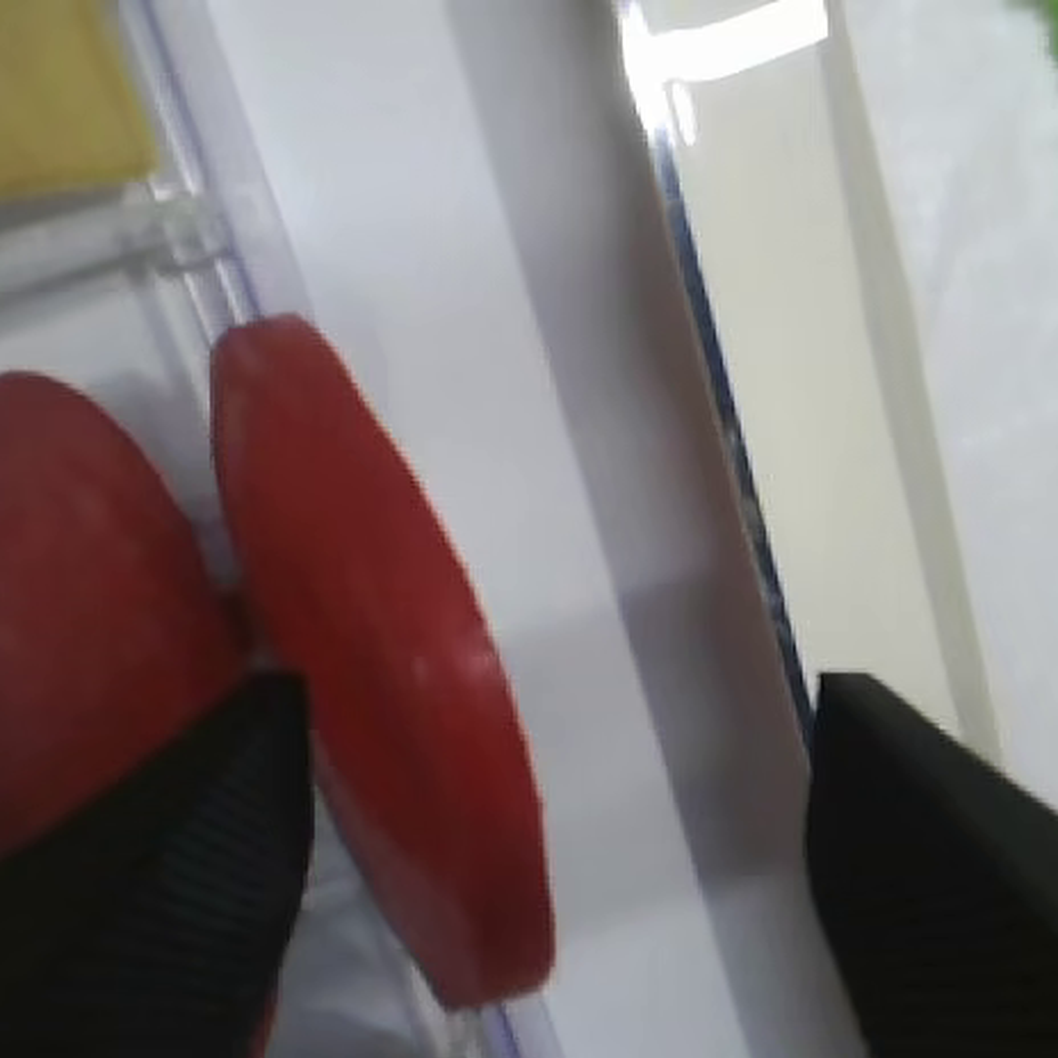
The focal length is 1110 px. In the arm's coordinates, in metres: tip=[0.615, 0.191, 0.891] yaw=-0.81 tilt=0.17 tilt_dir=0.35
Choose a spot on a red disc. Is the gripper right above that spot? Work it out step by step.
Red disc: at (361, 593)
Where the gripper would land: (536, 585)
Offset right in the image ≈ -0.020 m
Offset up in the image ≈ 0.021 m
Image right, in the arm's axes = (cos(yaw), sin(yaw)) = (cos(-0.81), sin(-0.81)) = (0.689, -0.724)
Image up, in the arm's axes = (-sin(yaw), cos(yaw)) = (0.724, 0.689)
Move = offset right × image right + offset up × image up = -0.020 × (0.689, -0.724) + 0.021 × (0.724, 0.689) = (0.001, 0.029) m
Goal = tip + move = (0.615, 0.191) + (0.001, 0.029) = (0.616, 0.220) m
Distance to move = √(0.001² + 0.029²) = 0.029 m
Lined up (within 0.02 m)? 0.029 ≥ 0.02, so no
